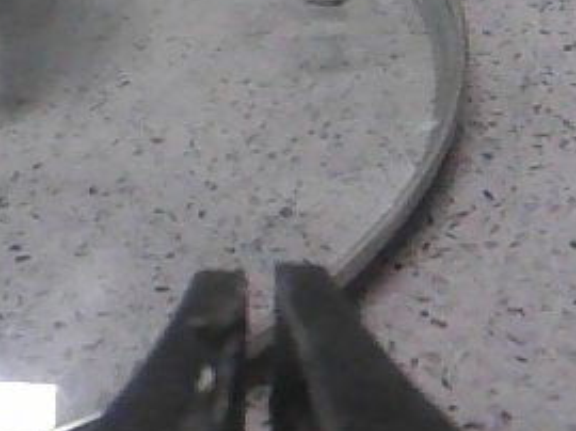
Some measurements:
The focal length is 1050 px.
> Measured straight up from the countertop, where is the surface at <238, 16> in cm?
Approximately 0.0 cm.
